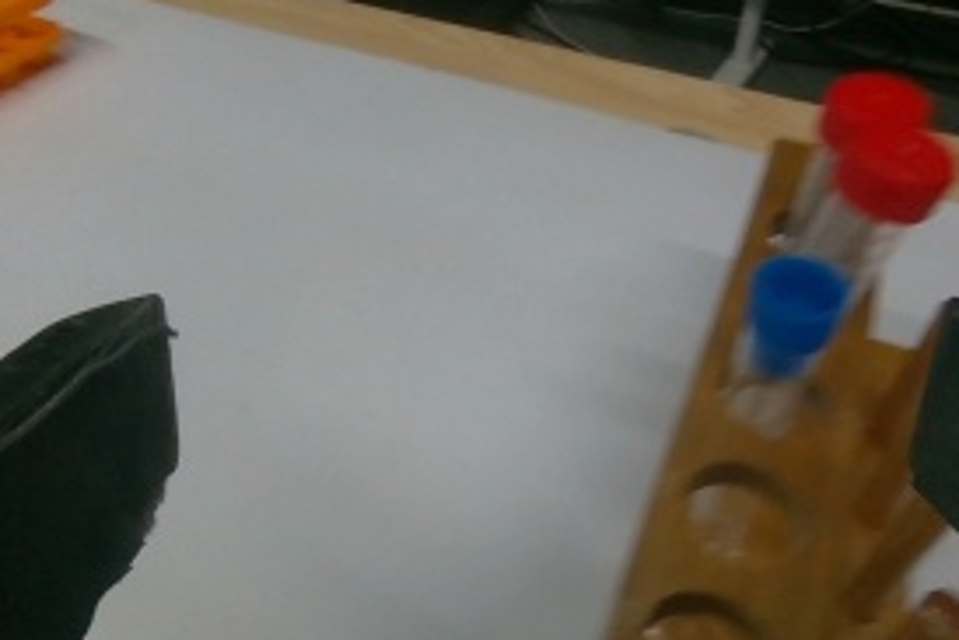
A scan reads the image's pixels row by row starting from the top. Which does it reach first, the blue cap at x=796, y=299 or the red cap at x=894, y=166? The red cap
For the slowest grab of the blue cap at x=796, y=299, should the gripper parked at the left or right edge of the picture be used? Left
Which half of a mirrored copy of this photo contains the blue cap at x=796, y=299, right or left? Left
